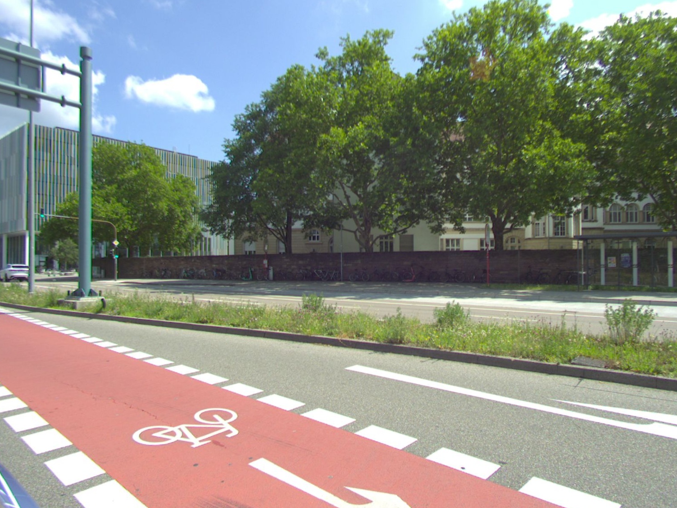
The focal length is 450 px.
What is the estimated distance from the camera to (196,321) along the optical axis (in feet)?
32.1

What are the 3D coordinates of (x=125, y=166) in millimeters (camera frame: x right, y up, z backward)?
(-24817, 9989, -53517)

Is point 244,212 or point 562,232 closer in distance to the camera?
point 244,212

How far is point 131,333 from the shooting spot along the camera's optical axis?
30.2 ft

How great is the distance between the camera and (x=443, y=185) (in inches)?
1264

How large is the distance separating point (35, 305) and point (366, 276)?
73.4 feet

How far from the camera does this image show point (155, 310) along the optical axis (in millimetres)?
11117

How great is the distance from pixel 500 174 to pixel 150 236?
47.2m

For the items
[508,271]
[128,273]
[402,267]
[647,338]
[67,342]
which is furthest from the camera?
[128,273]

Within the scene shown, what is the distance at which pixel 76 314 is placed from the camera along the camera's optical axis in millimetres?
12071

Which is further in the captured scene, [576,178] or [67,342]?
[576,178]

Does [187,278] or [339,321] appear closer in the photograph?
[339,321]

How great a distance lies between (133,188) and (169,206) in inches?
178

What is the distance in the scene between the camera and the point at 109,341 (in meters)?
8.46

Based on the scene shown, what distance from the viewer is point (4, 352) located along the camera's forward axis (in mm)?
7611

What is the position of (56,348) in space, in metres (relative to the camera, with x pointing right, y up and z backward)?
(-4.80, -1.56, -7.85)

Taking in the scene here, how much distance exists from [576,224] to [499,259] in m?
31.8

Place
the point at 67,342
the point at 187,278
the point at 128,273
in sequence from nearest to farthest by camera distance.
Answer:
the point at 67,342, the point at 187,278, the point at 128,273

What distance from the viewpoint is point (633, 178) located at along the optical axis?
1001 inches

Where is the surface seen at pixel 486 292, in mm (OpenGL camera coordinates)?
(7146, -1827, -21436)

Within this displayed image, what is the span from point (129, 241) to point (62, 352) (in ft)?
165

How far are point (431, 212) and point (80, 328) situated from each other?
31596 millimetres

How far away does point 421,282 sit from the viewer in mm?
31886
